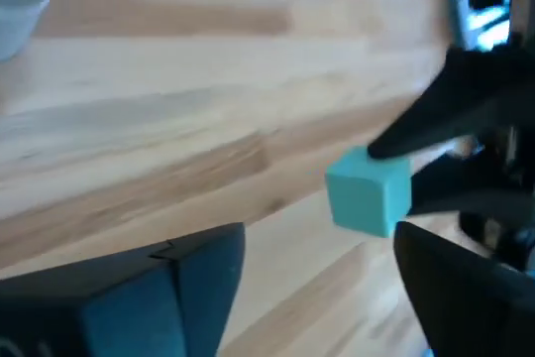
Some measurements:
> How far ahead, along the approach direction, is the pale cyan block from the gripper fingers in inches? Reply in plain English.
1.5 inches ahead.
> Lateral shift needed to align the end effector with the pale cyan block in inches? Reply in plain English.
Best guess: 1.0 inches right.
